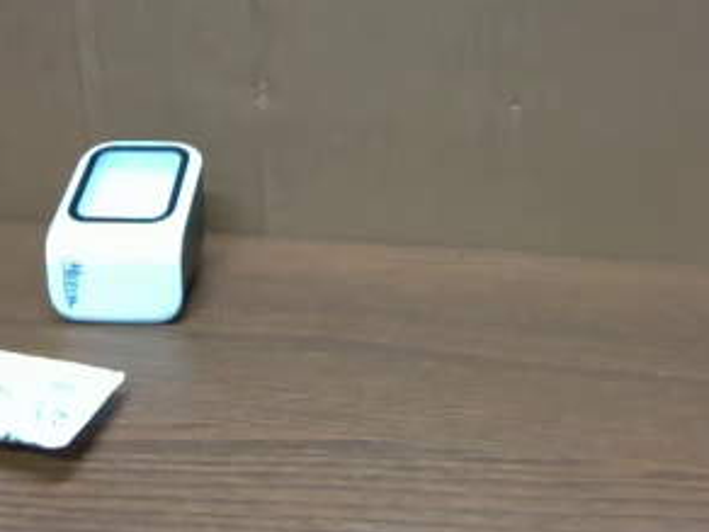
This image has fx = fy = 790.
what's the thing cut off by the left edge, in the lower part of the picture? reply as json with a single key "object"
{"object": "flat white item with faint printing, maybe a packet or card"}
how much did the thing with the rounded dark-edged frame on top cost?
can't tell from the photo
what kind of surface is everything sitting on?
a brown wood-grain surface
Compute the depth of point (299, 504) in camera coordinates. Round it.
Approximately 37 centimetres
Where along the depth axis is point (511, 76), counting from the camera? Round it.
Approximately 58 centimetres
